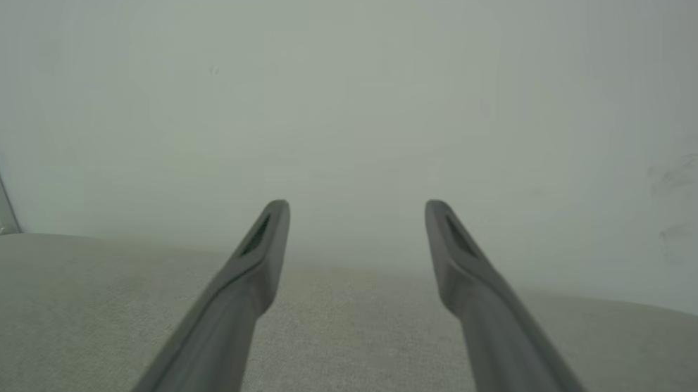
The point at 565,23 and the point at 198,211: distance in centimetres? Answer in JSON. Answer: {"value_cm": 70.3}
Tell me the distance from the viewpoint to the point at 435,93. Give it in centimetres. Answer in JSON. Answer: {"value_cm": 52.1}
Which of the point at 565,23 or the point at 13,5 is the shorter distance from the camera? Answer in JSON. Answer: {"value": "point at 565,23"}
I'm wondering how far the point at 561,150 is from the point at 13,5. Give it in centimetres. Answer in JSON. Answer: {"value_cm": 105.3}
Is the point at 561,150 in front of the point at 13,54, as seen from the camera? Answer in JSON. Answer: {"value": true}
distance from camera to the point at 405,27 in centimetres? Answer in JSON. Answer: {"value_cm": 50.0}
